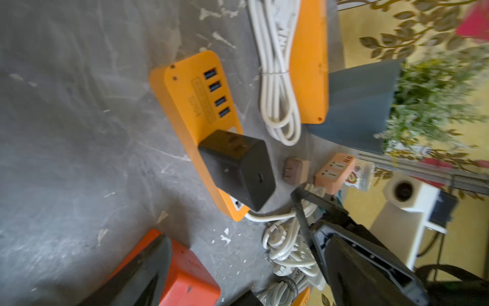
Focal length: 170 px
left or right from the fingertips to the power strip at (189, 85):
left
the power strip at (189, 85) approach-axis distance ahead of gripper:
2.6 inches
